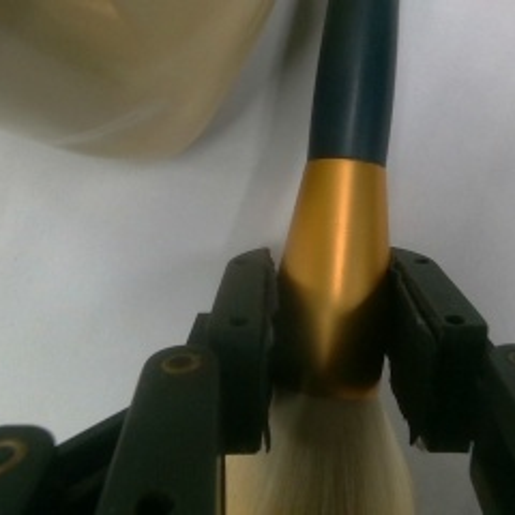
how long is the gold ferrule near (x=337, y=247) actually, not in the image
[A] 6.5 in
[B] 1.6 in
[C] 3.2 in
[B] 1.6 in
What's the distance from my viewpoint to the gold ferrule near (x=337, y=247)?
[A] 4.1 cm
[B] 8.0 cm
[B] 8.0 cm
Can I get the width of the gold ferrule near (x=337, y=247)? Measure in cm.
1.8 cm.
